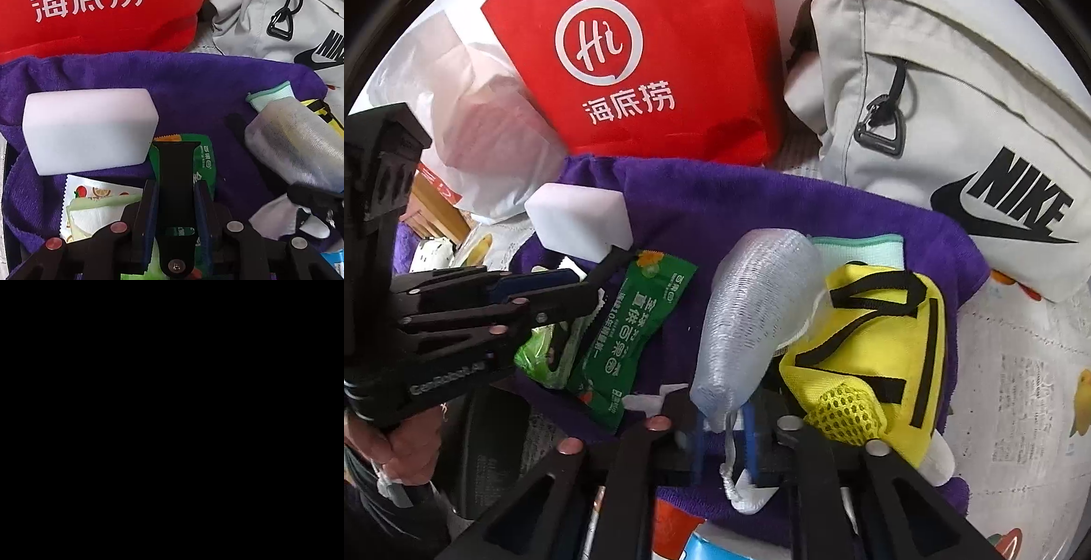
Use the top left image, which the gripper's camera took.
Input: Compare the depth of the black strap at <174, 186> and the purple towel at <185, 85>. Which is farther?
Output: The purple towel
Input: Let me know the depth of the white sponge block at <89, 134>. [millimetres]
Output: 118 millimetres
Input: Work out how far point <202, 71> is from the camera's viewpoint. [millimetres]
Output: 207 millimetres
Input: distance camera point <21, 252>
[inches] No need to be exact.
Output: 4 inches
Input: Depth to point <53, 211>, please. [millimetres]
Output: 136 millimetres
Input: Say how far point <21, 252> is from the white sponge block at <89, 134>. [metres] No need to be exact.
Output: 0.10 metres
